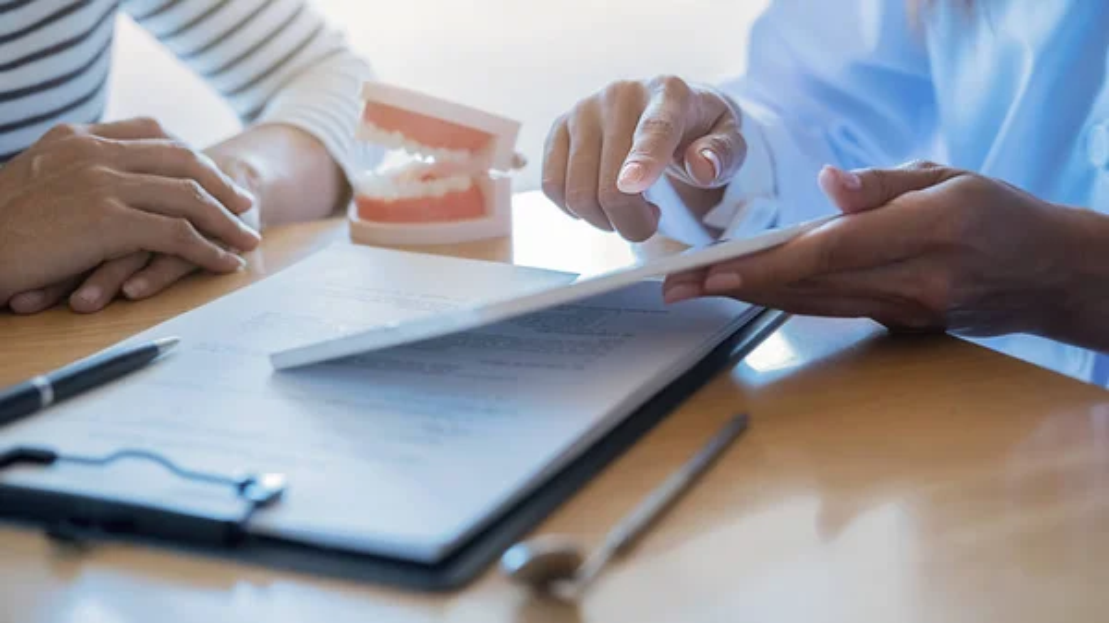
The width of the dental model of teeth at (433, 171) is 62 mm.
In this image, the depth of the dental model of teeth at (433, 171) is roughly 691 mm.
